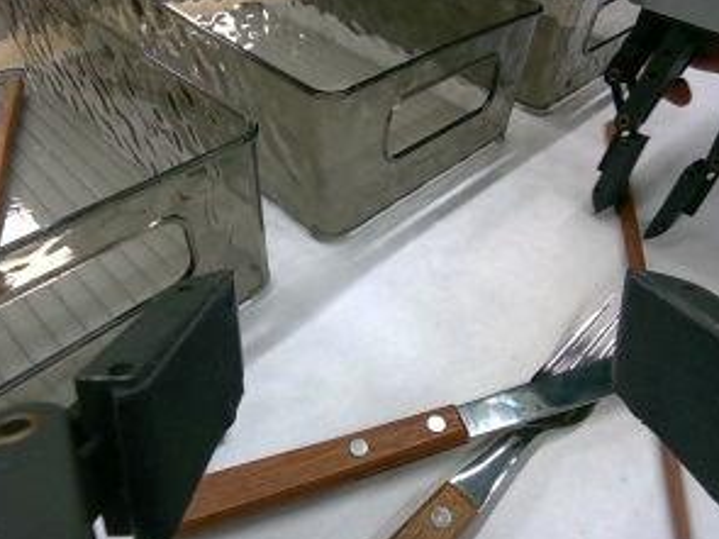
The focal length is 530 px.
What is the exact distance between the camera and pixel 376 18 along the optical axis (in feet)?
1.166

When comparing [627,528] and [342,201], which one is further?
[342,201]

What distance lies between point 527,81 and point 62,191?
0.899 ft

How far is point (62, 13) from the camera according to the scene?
0.253 m

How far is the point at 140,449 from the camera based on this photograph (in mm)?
66

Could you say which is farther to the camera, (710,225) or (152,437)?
(710,225)

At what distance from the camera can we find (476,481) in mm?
173

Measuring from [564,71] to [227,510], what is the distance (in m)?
0.307

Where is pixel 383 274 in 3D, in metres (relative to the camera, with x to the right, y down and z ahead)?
(0.011, 0.002, 0.237)

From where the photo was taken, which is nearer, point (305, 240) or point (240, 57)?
point (240, 57)

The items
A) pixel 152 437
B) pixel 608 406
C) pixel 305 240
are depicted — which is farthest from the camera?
pixel 305 240

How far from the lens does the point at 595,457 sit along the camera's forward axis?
18.1 centimetres

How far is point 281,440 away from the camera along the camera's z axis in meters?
0.183

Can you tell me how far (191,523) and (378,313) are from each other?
103 mm

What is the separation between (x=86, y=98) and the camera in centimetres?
28.9

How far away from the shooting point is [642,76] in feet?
0.770

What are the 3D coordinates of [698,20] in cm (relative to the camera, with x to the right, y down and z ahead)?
(13.8, -10.1, 20.6)

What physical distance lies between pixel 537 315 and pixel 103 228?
0.167 metres

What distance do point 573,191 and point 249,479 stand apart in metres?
0.222

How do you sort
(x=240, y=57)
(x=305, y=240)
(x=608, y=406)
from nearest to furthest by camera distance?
(x=608, y=406) → (x=240, y=57) → (x=305, y=240)

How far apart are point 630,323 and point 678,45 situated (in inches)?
7.54

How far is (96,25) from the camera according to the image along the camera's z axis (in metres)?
0.233

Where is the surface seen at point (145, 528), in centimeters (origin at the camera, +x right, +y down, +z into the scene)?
(-2.8, 3.3, 7.0)
